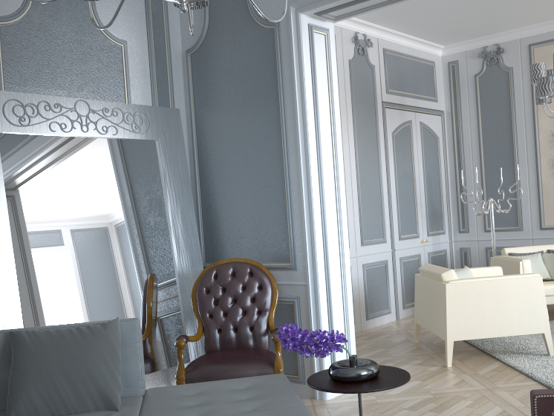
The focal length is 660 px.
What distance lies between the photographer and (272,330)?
367 centimetres

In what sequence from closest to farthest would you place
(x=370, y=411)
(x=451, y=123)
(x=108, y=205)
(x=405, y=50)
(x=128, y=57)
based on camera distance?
(x=370, y=411), (x=108, y=205), (x=128, y=57), (x=405, y=50), (x=451, y=123)

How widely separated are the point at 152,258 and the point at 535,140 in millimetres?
4249

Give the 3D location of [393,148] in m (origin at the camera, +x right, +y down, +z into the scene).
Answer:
(1.12, -0.57, 6.29)

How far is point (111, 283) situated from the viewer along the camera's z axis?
3.70m

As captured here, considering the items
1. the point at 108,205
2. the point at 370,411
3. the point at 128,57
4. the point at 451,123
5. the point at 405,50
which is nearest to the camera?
the point at 370,411

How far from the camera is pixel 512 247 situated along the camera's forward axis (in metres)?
6.00

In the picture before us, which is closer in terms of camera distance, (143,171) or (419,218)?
(143,171)

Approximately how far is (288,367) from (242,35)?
6.59 feet

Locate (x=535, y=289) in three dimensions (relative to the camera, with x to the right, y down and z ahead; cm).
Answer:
(171, 54, 429)

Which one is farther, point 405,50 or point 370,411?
point 405,50

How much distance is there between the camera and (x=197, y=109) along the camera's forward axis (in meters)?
4.31

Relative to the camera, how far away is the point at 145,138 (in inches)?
159

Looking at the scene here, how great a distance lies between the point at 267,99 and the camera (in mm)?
3903

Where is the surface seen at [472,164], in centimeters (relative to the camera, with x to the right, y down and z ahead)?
(207, -46, 691)

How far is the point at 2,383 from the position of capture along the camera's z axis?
2636 mm

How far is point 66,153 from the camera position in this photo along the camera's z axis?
3649 mm

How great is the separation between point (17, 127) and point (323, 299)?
1.87 meters

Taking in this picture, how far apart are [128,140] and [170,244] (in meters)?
0.67

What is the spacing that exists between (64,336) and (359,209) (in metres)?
3.62

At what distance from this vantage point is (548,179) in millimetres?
6372

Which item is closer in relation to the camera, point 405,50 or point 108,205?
point 108,205

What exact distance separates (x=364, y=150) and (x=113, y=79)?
2631 millimetres
